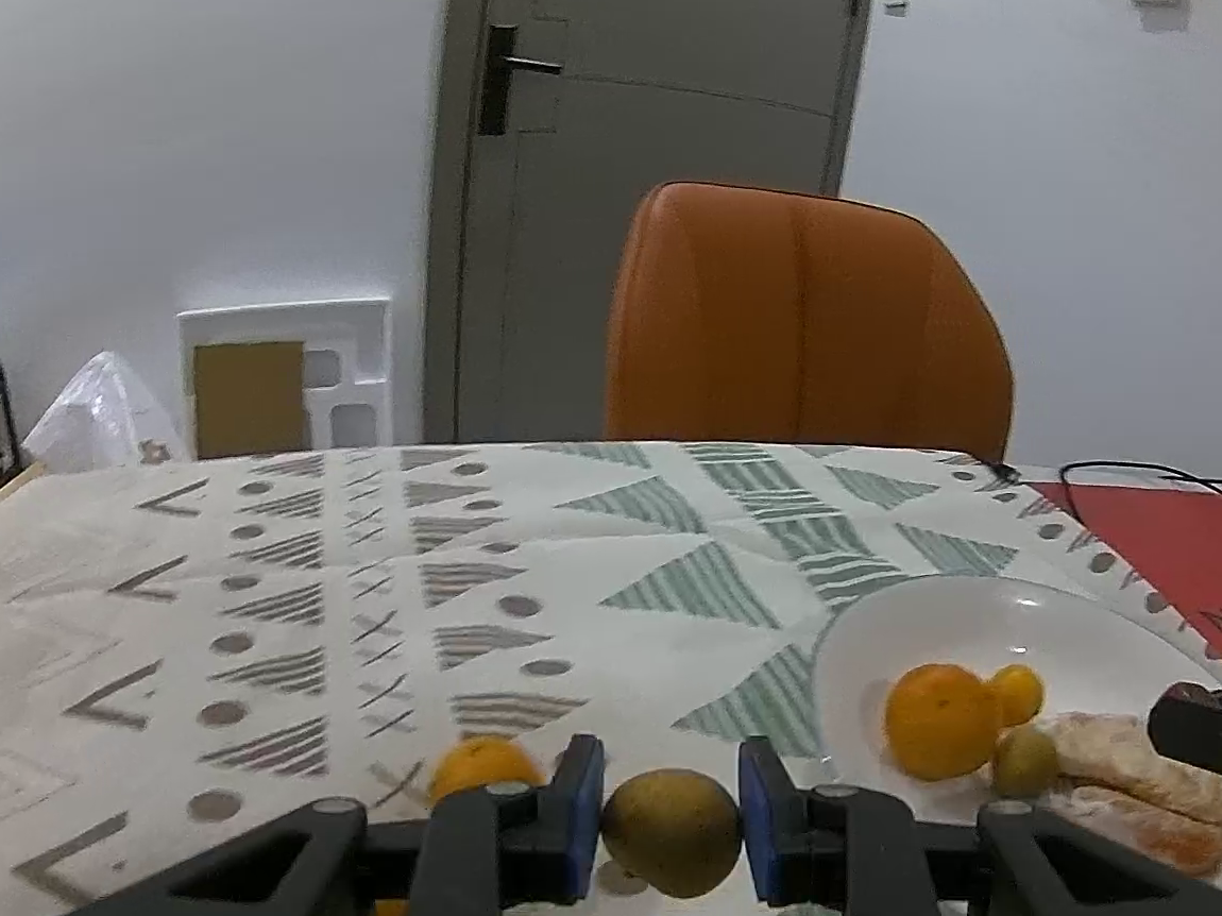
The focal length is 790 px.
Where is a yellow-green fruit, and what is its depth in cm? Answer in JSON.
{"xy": [667, 824], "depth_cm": 12.2}
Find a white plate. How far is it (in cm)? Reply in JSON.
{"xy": [1098, 661], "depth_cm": 32.1}
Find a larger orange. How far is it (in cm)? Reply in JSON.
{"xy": [938, 713], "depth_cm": 25.9}
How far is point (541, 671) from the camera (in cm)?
29.9
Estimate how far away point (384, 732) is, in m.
0.256
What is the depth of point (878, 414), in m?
0.833
